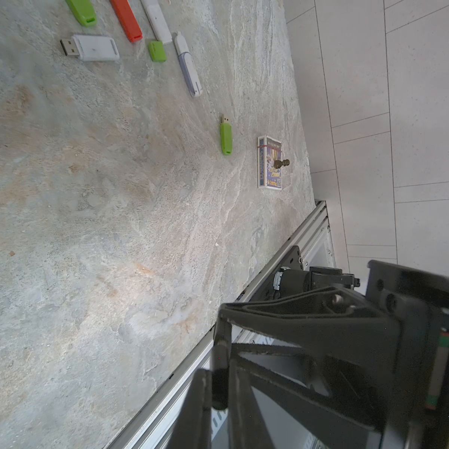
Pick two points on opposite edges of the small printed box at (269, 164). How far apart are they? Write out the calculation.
True size ≈ 8.9 cm
Endpoints: (269, 137), (269, 188)
Size in the image = 188 - 137 = 51 px
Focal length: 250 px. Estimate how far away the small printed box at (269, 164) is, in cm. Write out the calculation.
Distance from the camera = focal length · true size / size in the image = 250 · 8.9 / 51 = 43.6 cm
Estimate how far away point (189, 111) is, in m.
0.34
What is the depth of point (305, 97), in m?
0.62
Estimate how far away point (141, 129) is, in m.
0.28
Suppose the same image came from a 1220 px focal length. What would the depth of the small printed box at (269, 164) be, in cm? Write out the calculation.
Distance from the camera = focal length · true size / size in the image = 1220 · 8.9 / 51 = 212.9 cm
